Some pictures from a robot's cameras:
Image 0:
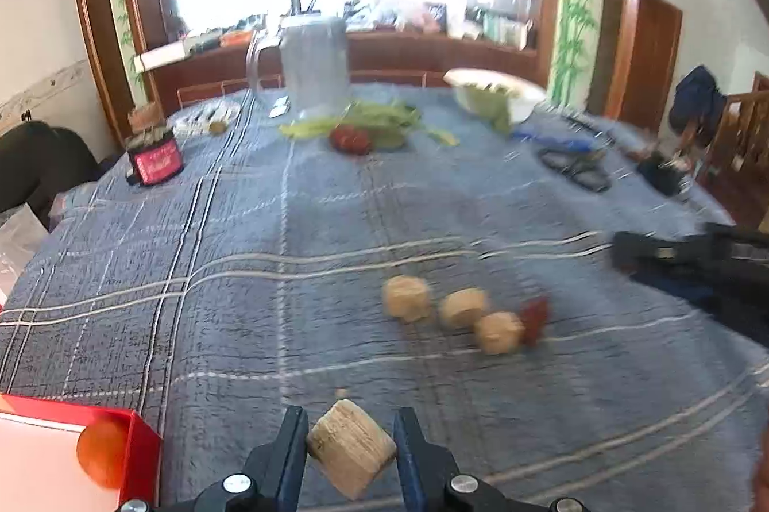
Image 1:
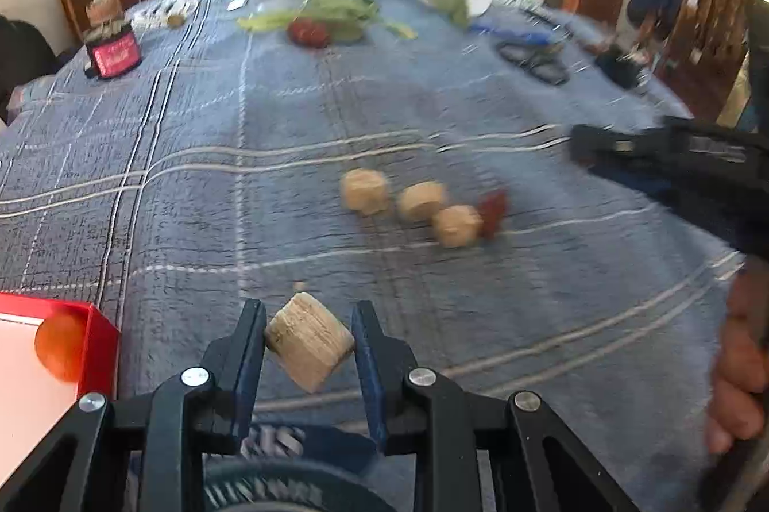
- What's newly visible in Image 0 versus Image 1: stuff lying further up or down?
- Up
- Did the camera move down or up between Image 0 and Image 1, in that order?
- Down
